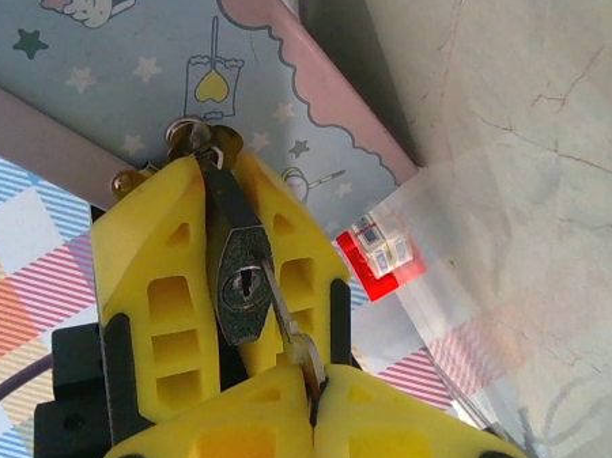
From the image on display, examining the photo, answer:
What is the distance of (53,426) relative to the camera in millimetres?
155

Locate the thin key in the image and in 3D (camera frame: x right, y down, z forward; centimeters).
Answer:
[297,341], at (-0.2, 1.9, 9.3)

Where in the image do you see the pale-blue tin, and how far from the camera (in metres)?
(78, 15), 0.118 metres

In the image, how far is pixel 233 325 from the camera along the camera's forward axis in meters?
0.127

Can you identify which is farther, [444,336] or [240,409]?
[444,336]

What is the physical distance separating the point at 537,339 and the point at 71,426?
0.494 ft

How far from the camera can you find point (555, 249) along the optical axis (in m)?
0.128

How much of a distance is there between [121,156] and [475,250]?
0.128 m

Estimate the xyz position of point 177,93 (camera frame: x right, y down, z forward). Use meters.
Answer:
(-0.034, -0.036, 0.140)

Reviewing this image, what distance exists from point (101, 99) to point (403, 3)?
0.080 meters

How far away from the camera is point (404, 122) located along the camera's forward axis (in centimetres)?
19.0

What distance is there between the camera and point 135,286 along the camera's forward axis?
0.388ft

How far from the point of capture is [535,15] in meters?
0.083

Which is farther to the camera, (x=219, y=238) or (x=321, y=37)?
(x=321, y=37)

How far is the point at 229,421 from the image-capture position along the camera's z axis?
7.3 cm

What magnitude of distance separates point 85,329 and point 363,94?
0.464 ft

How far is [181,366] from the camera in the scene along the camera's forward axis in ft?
0.419

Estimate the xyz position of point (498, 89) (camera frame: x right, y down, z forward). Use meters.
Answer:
(0.040, -0.029, 0.109)

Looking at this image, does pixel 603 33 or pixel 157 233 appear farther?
pixel 157 233
